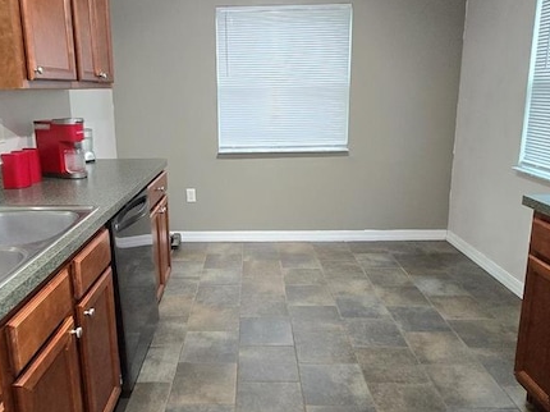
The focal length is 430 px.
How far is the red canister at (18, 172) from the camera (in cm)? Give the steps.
Edge pixels: (16, 150), (16, 189)
Real size ≈ 19.2 cm
Size in the image = 189 − 150 = 39 px
Distance = focal length × real size / size in the image = 430 × 19.2 / 39 = 211.7 cm
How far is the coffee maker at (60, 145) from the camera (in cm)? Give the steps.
Edge pixels: (60, 119), (60, 177)
Real size ≈ 32.5 cm
Size in the image = 177 − 119 = 58 px
Distance = focal length × real size / size in the image = 430 × 32.5 / 58 = 240.9 cm
